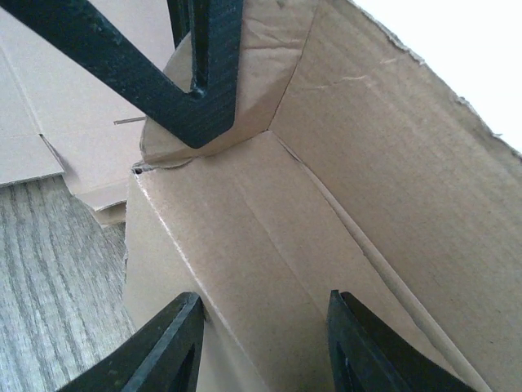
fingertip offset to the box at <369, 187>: 3 cm to the right, 3 cm up, 2 cm forward.
